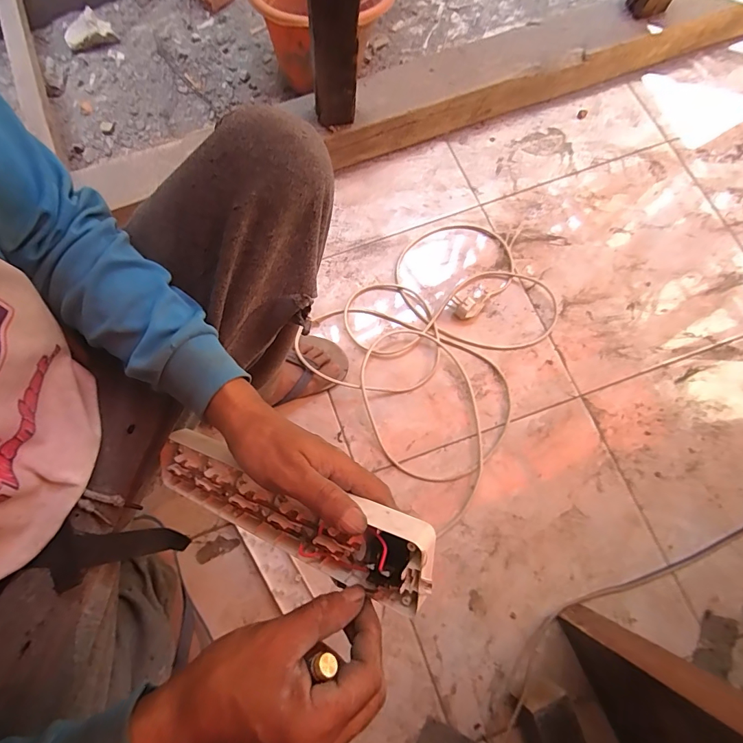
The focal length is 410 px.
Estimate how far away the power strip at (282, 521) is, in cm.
32.7
